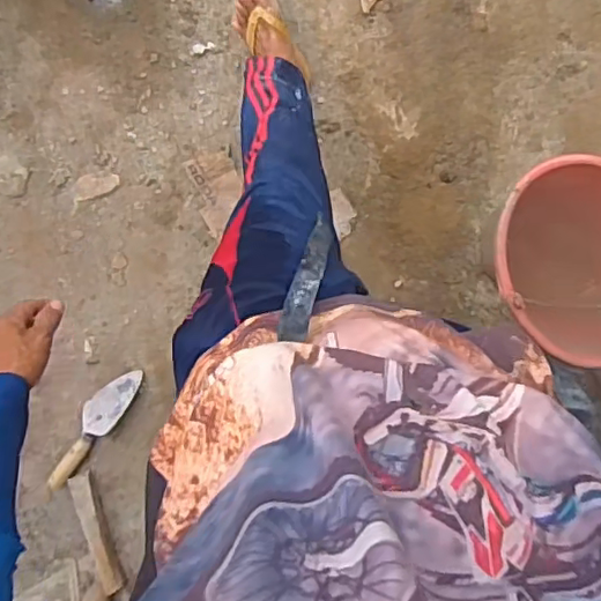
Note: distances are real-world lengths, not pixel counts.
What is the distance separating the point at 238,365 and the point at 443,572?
220 millimetres

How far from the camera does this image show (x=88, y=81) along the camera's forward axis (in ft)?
4.115

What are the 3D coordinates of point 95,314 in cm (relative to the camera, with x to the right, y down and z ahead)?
(-44.5, 1.7, 141.7)

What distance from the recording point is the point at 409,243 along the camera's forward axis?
1.381m

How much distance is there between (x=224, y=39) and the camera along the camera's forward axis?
1247mm

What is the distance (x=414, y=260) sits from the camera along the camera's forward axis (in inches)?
54.59

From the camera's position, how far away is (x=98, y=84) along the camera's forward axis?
1.256 meters

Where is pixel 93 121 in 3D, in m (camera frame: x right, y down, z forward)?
(-0.429, -0.373, 1.276)

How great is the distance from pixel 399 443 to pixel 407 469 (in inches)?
0.88

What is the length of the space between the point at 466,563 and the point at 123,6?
1231mm

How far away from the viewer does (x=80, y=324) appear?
4.671 ft

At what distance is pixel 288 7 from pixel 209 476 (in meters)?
1.026

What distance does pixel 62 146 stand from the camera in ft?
4.254

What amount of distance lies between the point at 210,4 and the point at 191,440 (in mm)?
1021

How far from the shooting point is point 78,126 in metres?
1.277

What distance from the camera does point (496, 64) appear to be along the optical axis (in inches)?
50.03

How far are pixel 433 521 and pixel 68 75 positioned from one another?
1.196 metres

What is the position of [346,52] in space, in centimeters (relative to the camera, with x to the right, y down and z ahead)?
(9.0, -50.0, 122.9)
